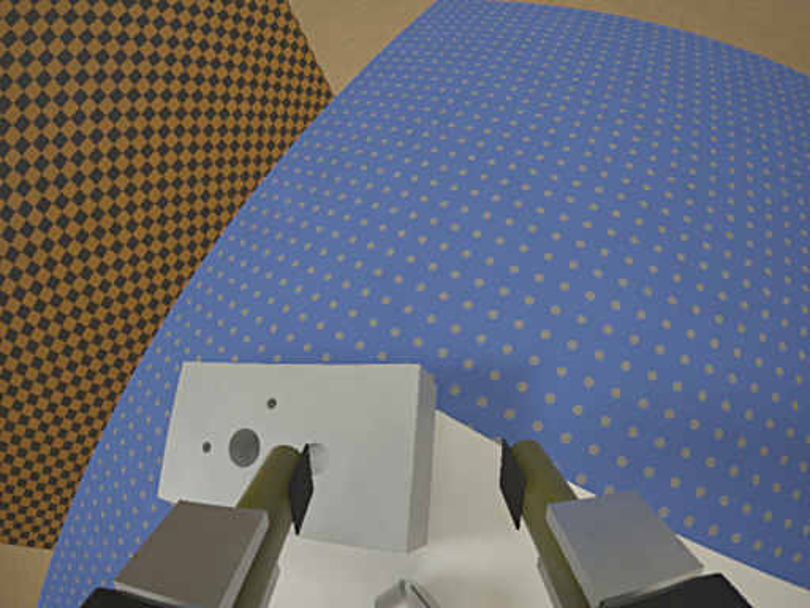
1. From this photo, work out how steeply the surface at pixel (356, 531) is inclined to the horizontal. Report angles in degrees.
0
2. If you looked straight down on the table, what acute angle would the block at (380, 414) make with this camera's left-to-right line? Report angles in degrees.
4
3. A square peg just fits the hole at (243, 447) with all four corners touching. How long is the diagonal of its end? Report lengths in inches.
0.7
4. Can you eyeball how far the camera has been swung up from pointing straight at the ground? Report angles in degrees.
31
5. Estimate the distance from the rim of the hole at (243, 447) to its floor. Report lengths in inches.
0.7
